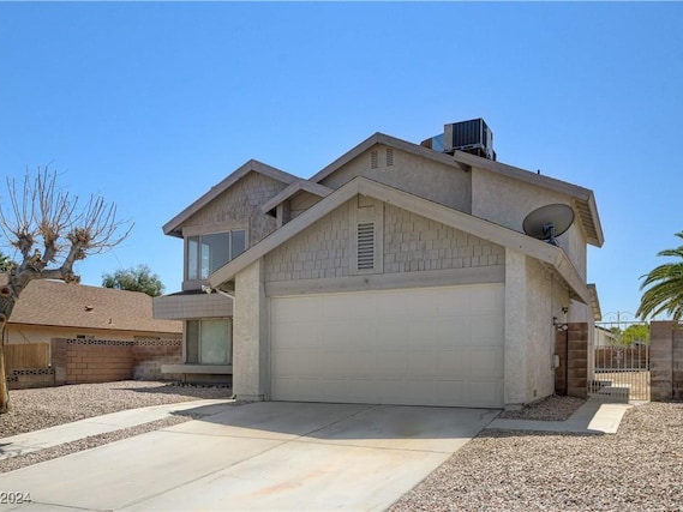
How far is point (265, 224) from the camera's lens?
2101 cm

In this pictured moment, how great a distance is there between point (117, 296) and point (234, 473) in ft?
83.1

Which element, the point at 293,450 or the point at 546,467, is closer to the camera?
the point at 546,467

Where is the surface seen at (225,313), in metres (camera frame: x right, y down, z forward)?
(-3.76, 1.86, 20.74)

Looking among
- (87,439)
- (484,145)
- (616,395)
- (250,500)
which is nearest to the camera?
(250,500)

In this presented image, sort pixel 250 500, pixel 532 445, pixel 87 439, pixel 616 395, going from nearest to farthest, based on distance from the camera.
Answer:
1. pixel 250 500
2. pixel 532 445
3. pixel 87 439
4. pixel 616 395

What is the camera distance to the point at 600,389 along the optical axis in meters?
16.0

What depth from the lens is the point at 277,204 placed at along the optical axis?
1994cm

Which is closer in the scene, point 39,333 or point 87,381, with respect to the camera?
point 87,381

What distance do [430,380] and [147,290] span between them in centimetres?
4273

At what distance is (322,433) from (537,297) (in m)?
5.39

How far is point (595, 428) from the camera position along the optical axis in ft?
32.6

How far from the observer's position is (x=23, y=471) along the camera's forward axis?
29.8ft

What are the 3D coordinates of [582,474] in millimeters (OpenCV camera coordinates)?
(2682, 2427, 7107)

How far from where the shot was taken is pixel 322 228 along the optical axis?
14285mm

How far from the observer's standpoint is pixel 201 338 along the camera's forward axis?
21.9 m

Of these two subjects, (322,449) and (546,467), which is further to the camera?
(322,449)

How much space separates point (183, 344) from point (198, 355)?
768 mm

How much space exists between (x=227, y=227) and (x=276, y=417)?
10.7 meters

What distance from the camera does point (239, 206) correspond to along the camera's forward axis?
71.3 feet

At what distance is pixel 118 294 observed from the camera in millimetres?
32127

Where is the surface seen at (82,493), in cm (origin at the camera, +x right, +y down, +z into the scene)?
(-316, 290, 786)

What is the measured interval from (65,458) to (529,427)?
714cm
